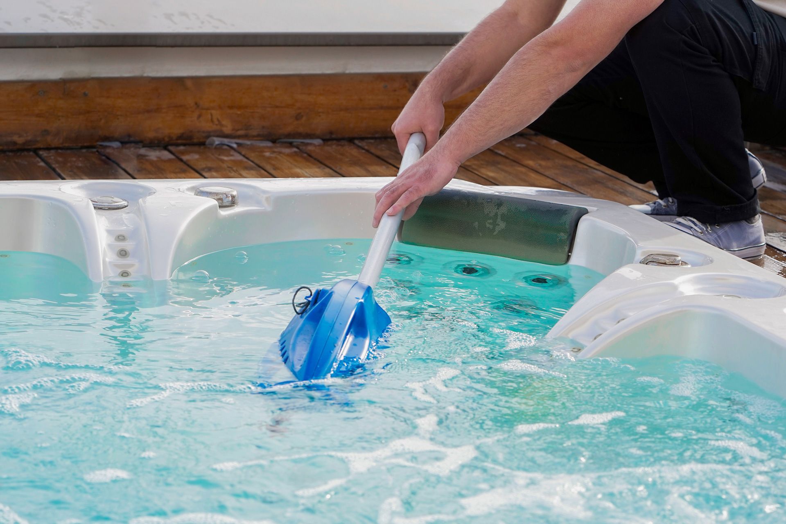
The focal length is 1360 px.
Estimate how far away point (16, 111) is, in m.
3.98
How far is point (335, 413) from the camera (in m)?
2.32
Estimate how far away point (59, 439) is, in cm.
223.1
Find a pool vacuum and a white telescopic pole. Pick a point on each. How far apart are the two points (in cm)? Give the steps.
Pool vacuum: at (344, 307), depth ≈ 247.2 cm
White telescopic pole: at (389, 221), depth ≈ 267.2 cm
Gap in the image plane ≈ 18.2 cm
Depth gap = 267.2 - 247.2 = 20.0 cm
Total distance = √(gap in the image plane² + depth gap²) = √(18.2² + 20.0²) = 27.0 cm
